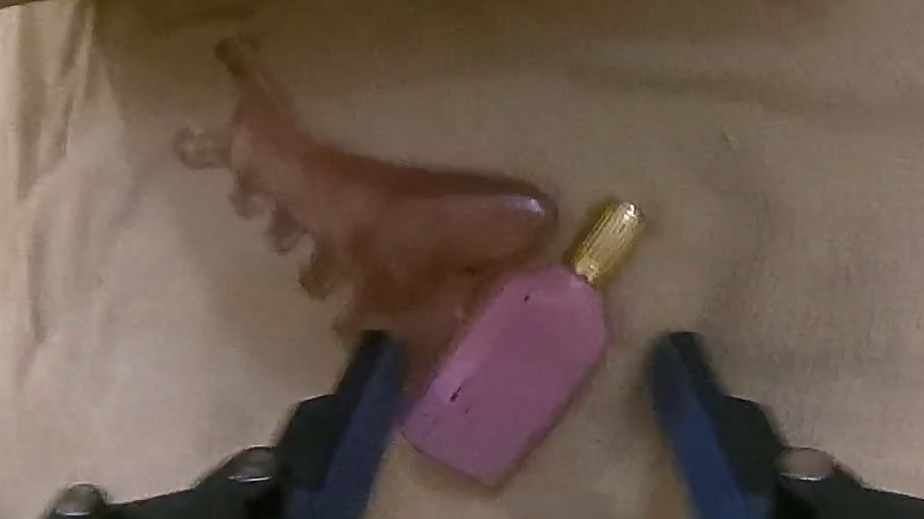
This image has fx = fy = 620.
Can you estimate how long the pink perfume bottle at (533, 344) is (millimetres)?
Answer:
62 mm
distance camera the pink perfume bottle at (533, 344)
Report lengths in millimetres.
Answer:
113 mm
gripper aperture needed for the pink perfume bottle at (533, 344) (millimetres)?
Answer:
24 mm
